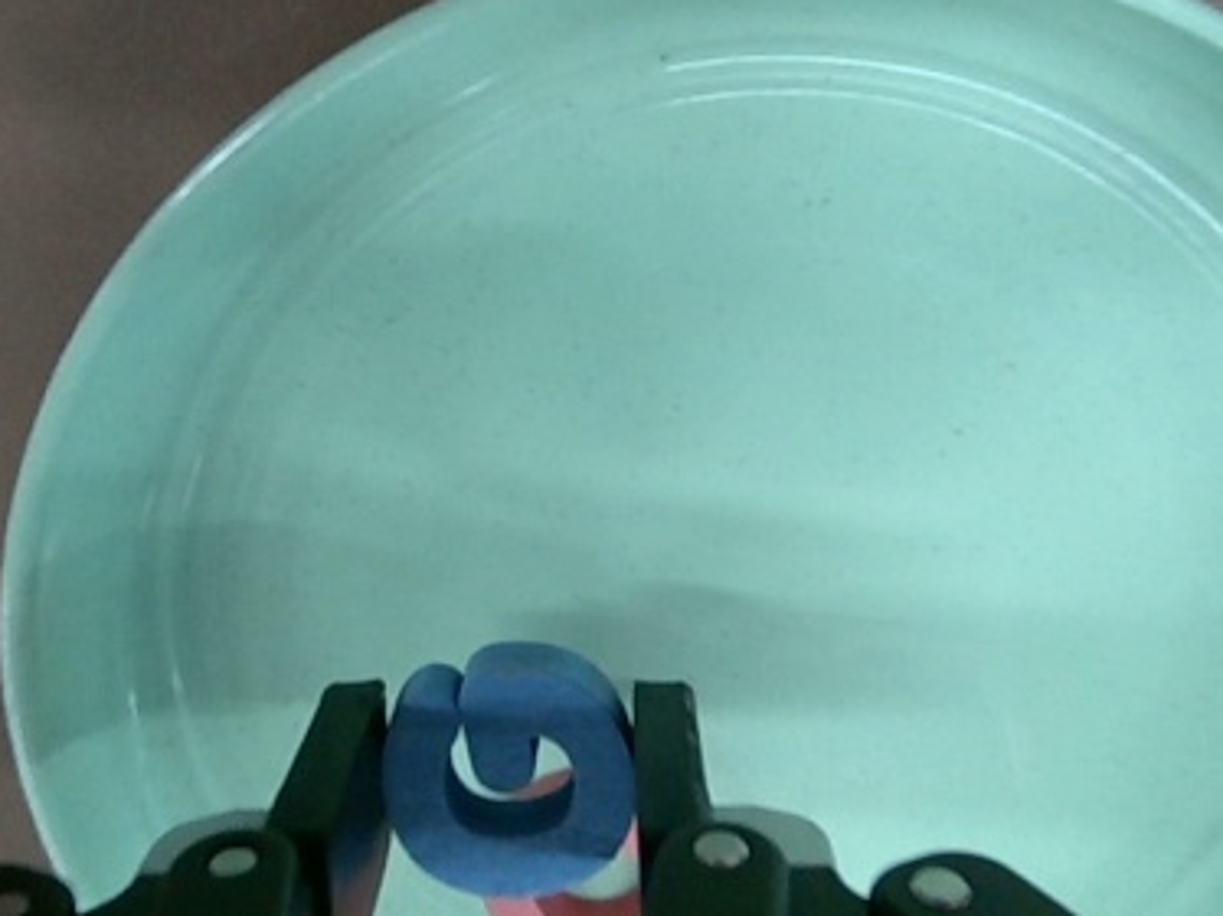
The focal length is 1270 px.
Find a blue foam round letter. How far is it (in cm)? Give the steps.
Pixel: (521, 695)
Edges: (384, 770), (632, 770)
Apparent span = 632 - 384 = 248 px
True span: about 2.9 cm
Distance from the camera = focal length * true span / apparent span = 1270 * 2.9 / 248 = 14.9 cm
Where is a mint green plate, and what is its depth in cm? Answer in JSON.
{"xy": [897, 335], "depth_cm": 16.6}
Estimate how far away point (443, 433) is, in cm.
17.1
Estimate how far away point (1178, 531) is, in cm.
17.3
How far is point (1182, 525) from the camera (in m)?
0.172
